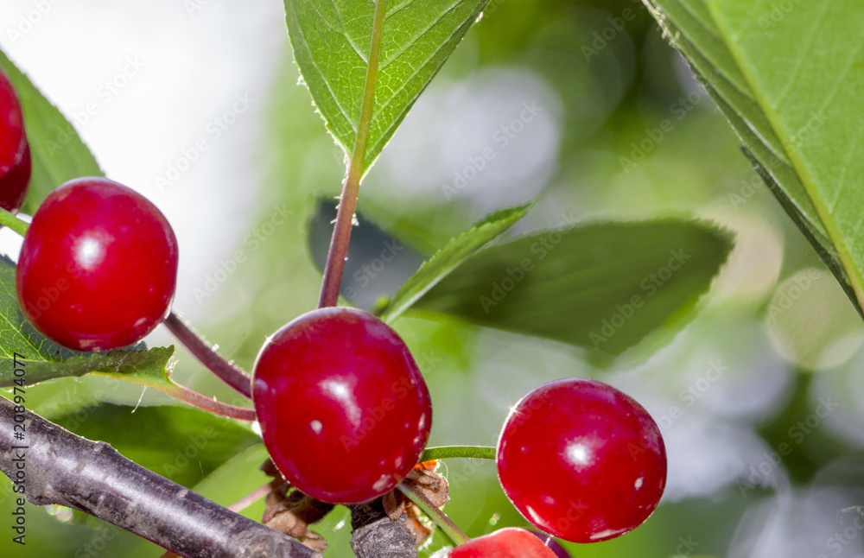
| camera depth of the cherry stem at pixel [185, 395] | 104 millimetres |
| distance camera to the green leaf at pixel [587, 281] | 131 millimetres |
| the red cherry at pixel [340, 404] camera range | 82 millimetres |
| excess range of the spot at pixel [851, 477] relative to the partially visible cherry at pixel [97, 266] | 94 millimetres |
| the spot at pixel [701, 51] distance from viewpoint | 74 millimetres |
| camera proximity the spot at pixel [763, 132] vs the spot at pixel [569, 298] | the spot at pixel [763, 132] |
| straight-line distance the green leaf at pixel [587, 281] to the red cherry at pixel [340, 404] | 58 millimetres |
